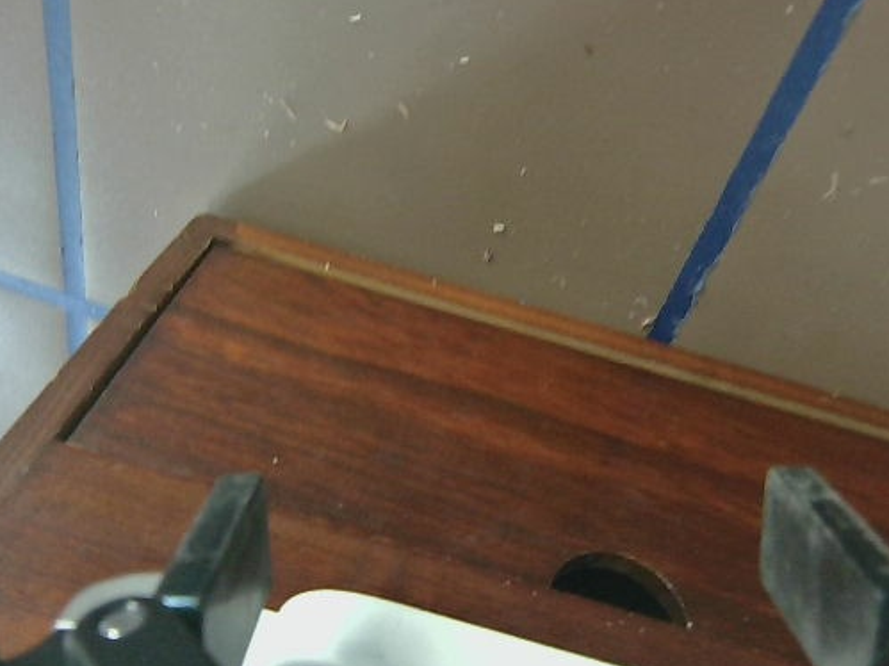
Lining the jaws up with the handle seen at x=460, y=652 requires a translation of one centimetre to the left and four centimetres down.
